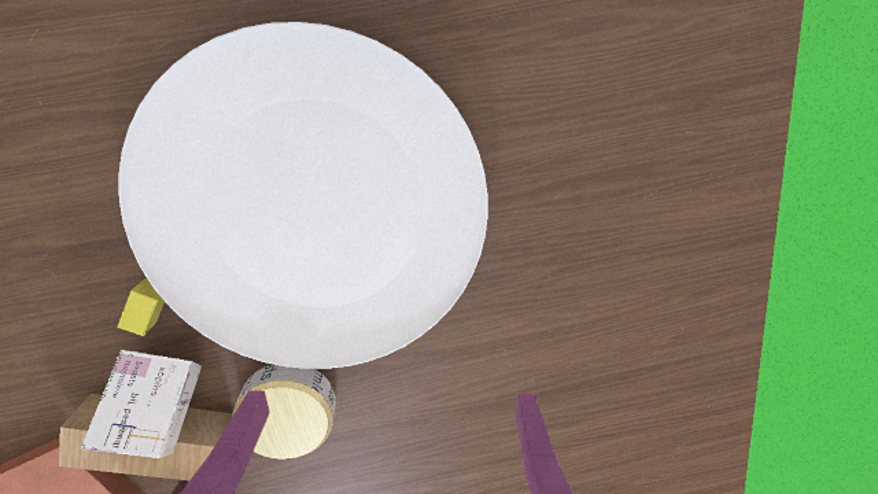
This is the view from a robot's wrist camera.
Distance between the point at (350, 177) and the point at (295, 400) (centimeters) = 19 centimetres
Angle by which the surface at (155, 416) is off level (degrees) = 41°
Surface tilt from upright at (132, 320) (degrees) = 90°
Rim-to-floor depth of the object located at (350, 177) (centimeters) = 2 centimetres
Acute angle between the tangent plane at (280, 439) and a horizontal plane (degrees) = 0°
